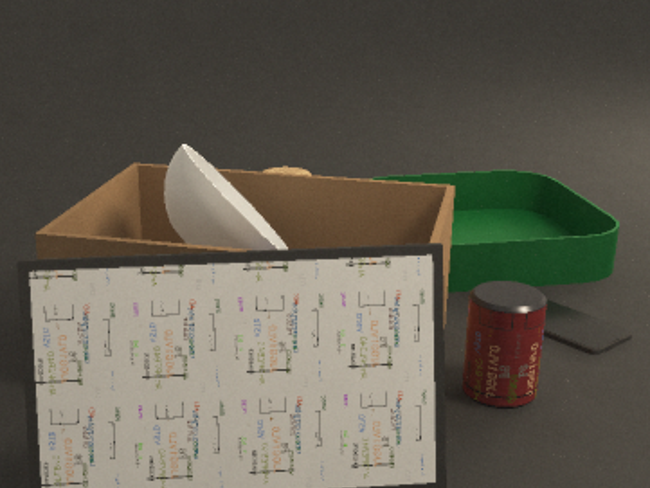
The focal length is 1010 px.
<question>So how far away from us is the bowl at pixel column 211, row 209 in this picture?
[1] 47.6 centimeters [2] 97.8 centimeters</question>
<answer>[2]</answer>
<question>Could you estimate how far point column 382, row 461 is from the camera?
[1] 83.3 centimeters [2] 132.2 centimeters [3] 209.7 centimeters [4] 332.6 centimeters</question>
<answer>[1]</answer>
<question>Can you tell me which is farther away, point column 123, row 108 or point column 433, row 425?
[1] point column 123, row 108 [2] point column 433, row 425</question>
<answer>[1]</answer>
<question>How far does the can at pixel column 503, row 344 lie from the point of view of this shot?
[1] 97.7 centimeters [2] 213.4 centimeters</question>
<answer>[1]</answer>
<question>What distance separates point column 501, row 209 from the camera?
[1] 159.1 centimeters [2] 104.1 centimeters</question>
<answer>[1]</answer>
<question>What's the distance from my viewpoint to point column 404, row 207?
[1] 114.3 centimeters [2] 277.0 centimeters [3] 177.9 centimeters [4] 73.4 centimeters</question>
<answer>[1]</answer>
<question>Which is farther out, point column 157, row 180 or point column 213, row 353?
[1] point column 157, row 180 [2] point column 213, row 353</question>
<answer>[1]</answer>
